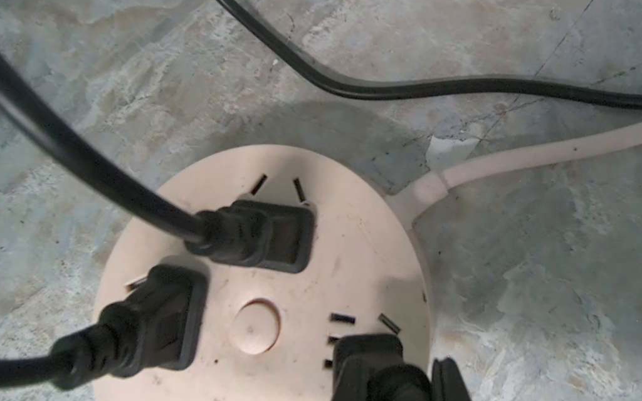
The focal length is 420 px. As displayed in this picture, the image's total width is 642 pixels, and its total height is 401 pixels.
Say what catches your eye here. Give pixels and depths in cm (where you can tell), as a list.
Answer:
- peach hub (239, 396): 14.4 cm
- black plug (368, 353)

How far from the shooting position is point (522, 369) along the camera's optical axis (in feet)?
0.490

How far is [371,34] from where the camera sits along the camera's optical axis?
167mm

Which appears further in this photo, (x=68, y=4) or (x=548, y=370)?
(x=68, y=4)

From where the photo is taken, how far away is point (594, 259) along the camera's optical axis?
5.67 inches

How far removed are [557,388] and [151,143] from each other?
17.9 cm

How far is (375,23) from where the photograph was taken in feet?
0.546

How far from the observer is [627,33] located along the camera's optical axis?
5.59 inches

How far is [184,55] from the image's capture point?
18.6 cm

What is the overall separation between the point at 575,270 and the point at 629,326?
0.025 metres

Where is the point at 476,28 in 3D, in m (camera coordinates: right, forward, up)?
(0.063, 0.156, 0.065)

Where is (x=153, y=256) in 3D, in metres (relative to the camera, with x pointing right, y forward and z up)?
(-0.052, 0.152, -0.016)

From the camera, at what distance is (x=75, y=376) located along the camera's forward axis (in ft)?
0.365

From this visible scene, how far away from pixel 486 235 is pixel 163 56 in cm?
15.0

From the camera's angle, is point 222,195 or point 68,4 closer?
point 222,195

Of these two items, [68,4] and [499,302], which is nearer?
[499,302]

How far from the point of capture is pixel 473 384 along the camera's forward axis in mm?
153

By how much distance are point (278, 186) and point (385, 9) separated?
0.083 m
